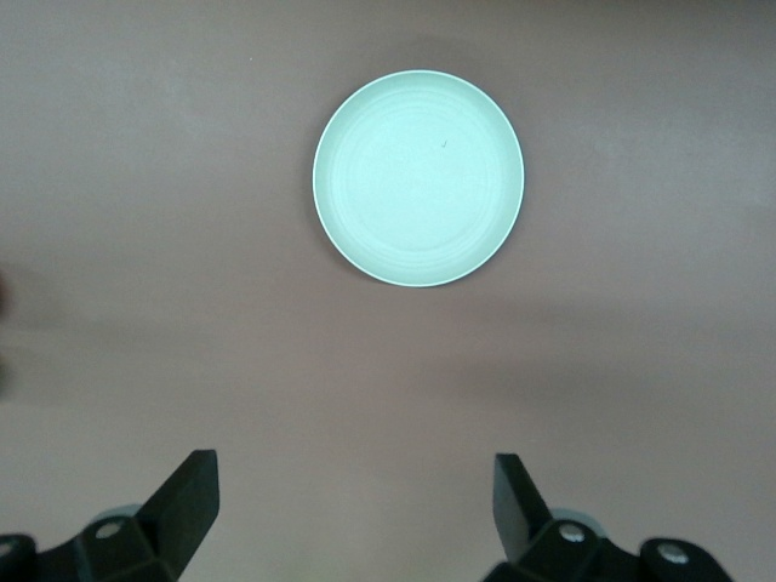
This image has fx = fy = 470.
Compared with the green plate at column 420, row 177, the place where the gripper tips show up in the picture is lower.
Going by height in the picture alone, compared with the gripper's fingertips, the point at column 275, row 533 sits lower.
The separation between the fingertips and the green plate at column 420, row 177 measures 0.402 meters.
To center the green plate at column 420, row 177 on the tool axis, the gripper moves 0.046 meters right and 0.145 meters up.
